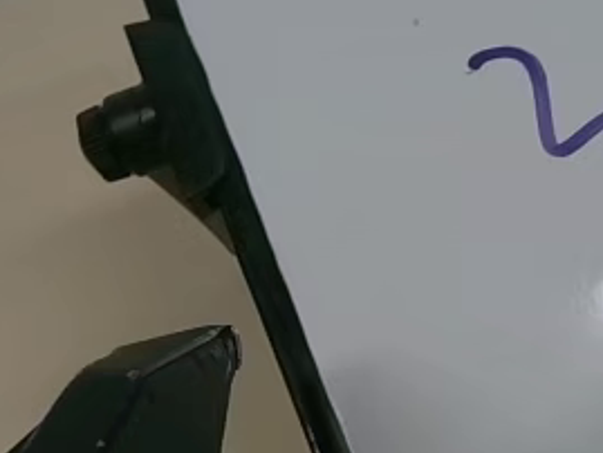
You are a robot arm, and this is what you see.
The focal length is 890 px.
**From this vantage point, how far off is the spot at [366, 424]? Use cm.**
12.2 centimetres

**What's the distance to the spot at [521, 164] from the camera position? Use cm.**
13.2 centimetres

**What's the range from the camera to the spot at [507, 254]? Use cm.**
12.7 centimetres

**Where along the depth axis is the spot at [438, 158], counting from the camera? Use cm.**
13.4 centimetres

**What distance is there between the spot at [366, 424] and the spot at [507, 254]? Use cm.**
3.2 centimetres

